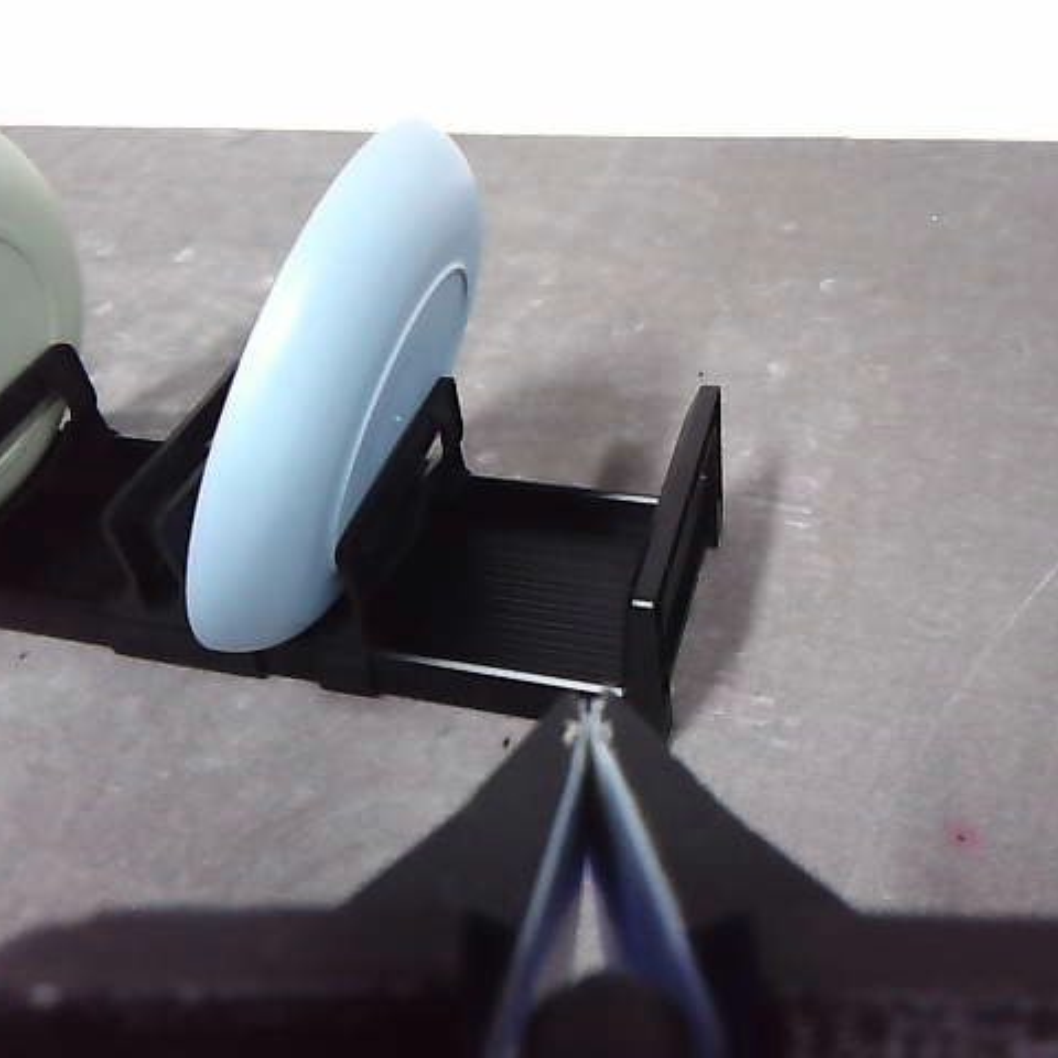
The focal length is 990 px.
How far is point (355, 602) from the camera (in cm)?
35.9
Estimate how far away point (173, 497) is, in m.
0.370
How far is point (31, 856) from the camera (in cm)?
35.1
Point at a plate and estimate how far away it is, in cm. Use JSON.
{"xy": [360, 325], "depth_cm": 27.8}
